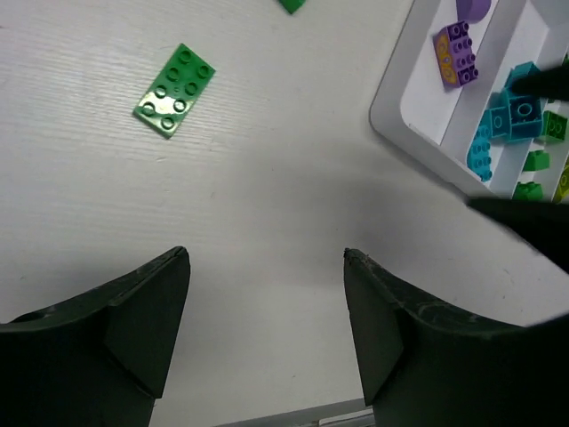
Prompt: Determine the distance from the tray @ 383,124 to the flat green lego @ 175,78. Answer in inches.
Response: 7.6 inches or so.

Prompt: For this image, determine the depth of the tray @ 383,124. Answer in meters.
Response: Looks like 0.334 meters.

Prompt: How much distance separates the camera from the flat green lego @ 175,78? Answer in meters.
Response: It's roughly 0.253 meters from the lens.

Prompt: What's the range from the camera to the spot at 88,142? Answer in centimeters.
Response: 24.4 centimeters from the camera.

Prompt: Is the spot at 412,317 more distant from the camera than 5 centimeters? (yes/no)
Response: yes

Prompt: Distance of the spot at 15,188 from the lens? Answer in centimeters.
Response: I'd say 22.8 centimeters.

